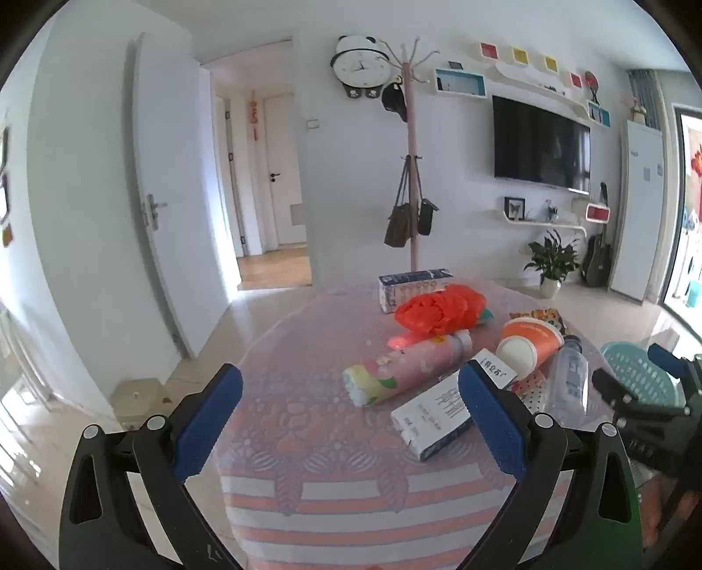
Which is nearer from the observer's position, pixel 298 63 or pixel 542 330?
pixel 542 330

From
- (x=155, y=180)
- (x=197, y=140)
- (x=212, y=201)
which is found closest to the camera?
(x=155, y=180)

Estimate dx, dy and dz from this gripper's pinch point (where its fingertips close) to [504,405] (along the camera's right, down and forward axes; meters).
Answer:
(0.051, 0.004, -0.058)

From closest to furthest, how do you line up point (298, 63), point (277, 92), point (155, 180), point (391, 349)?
point (391, 349) < point (155, 180) < point (298, 63) < point (277, 92)

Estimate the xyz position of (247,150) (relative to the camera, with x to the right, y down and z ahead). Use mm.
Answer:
(-1219, -1637, 2697)

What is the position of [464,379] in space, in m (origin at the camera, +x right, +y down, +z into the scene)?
(0.047, 0.037, 0.100)

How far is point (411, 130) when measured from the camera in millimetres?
1328

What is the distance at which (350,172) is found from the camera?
5.407ft

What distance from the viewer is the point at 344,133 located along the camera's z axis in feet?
5.027

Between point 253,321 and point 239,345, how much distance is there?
282mm

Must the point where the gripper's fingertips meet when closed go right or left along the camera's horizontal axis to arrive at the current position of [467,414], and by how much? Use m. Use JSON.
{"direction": "right", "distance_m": 0.111}

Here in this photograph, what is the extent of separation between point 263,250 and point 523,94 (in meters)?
3.262

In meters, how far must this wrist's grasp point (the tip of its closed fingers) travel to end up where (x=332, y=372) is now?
0.229

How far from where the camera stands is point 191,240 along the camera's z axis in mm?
1525

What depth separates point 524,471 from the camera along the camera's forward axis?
0.165 feet

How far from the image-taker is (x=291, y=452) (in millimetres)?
237

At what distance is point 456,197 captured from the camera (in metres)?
1.699

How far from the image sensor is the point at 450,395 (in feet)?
0.798

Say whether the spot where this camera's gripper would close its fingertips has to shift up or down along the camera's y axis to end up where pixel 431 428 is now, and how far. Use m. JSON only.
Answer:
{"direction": "down", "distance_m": 0.091}

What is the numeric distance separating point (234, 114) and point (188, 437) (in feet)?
11.359

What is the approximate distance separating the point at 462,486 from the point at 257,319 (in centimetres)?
186.2

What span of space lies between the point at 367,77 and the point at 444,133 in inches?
24.66

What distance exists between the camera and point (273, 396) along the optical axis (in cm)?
30.7

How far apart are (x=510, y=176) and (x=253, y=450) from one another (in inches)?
80.97

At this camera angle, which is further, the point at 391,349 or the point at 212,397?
the point at 391,349

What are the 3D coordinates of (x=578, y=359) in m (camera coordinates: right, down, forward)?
(0.278, 0.085, 0.235)

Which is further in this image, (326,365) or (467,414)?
(326,365)
